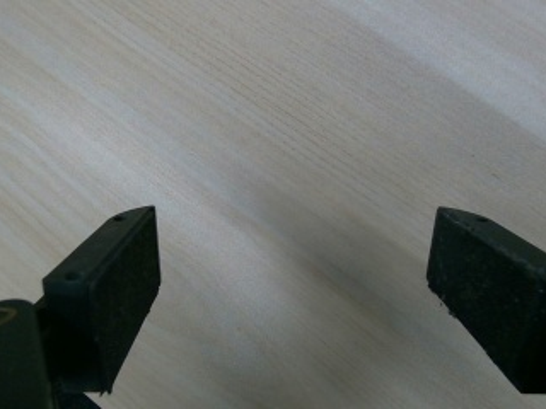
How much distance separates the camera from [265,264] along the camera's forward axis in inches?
5.59

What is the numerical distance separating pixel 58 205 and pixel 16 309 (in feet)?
0.342

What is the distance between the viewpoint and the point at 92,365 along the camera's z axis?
6.5 centimetres

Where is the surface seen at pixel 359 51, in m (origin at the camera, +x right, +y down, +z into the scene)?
(0.030, -0.053, 0.129)

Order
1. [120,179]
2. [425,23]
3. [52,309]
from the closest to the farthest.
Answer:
[52,309] < [425,23] < [120,179]

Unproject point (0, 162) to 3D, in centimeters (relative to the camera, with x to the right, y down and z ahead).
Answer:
(-11.8, -1.8, 15.5)

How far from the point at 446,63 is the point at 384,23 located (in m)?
0.025

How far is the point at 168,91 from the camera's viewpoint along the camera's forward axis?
0.141 metres

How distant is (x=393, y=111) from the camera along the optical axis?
0.129 metres

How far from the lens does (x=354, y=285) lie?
0.137 metres

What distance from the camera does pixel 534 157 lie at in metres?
0.124

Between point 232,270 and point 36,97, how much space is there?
10.8 cm

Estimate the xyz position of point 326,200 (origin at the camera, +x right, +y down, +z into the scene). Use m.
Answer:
(0.020, -0.002, 0.136)

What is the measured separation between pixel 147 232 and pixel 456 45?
0.114 metres

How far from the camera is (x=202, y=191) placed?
0.469ft

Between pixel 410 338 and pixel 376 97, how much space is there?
0.287 ft

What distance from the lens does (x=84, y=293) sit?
0.061 meters

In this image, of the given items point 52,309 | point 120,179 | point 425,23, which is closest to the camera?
point 52,309

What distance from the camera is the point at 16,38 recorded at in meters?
0.149

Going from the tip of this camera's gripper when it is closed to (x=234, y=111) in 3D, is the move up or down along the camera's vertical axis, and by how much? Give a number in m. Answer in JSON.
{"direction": "up", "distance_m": 0.043}

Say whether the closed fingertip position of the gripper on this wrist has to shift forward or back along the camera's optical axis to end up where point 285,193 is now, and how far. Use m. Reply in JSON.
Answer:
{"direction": "forward", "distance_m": 0.026}

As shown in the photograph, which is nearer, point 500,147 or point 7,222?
point 500,147

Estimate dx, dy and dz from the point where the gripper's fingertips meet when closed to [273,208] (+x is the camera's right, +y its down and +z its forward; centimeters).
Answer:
(-0.5, -0.7, 2.7)

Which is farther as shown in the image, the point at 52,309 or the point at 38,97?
the point at 38,97

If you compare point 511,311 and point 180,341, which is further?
point 180,341

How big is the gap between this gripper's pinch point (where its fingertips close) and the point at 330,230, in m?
0.029

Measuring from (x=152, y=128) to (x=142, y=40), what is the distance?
3.4cm
